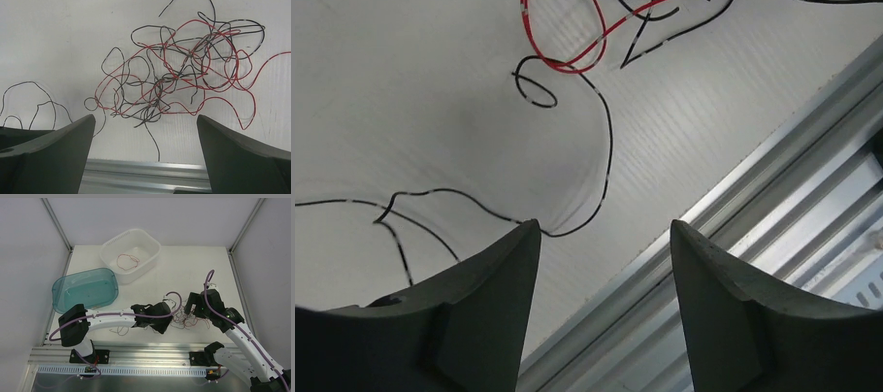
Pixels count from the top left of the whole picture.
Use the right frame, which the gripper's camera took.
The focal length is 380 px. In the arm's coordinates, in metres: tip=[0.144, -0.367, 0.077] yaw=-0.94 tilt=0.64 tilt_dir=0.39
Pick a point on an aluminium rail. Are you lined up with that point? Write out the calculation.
Aluminium rail: pixel (780, 170)
Going straight down, the gripper lands at: (572, 188)
Gap right in the picture ≈ 0.125 m
Gap up in the picture ≈ 0.007 m
Picture right, in the arm's axes = (cos(yaw), sin(yaw)) = (cos(-0.94), sin(-0.94)) = (0.590, -0.808)
Picture up, in the arm's axes = (-sin(yaw), cos(yaw)) = (0.808, 0.590)
Move = gap right × picture right + gap up × picture up = 0.125 × (0.590, -0.808) + 0.007 × (0.808, 0.590) = (0.079, -0.097) m
Target = tip + move = (0.144, -0.367) + (0.079, -0.097) = (0.223, -0.464) m
Length of the move = √(0.079² + (-0.097)²) = 0.125 m
Lined up (within 0.02 m)? 0.125 ≥ 0.02, so no
